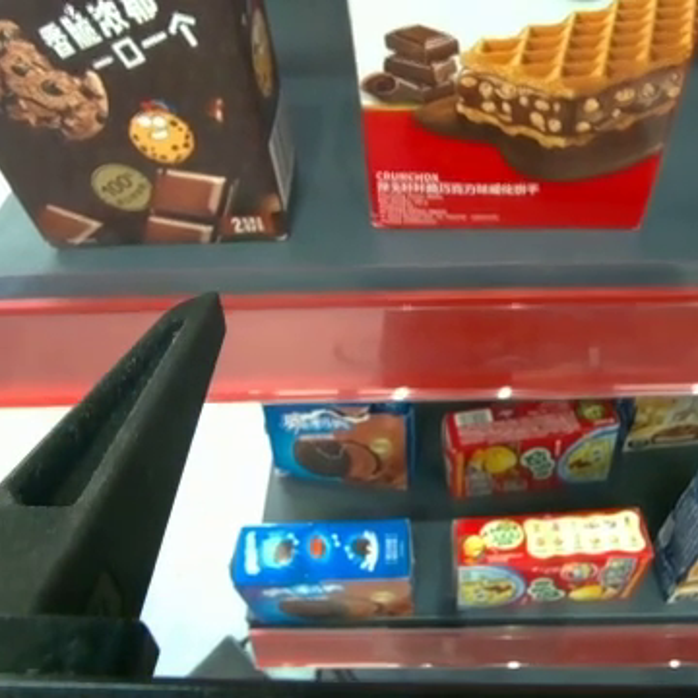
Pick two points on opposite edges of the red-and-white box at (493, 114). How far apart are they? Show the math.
Physical span ≈ 9.4 cm
Edges: (365, 114), (673, 114)
Span in the image = 673 - 365 = 308 px
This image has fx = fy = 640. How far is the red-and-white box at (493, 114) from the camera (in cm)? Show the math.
Depth = focal length × physical span / span in the image = 640 × 9.4 / 308 = 19.5 cm
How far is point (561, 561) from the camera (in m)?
0.46
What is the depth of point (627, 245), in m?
0.22
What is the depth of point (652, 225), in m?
0.23
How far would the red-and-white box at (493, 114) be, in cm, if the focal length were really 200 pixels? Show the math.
Depth = focal length × physical span / span in the image = 200 × 9.4 / 308 = 6.1 cm
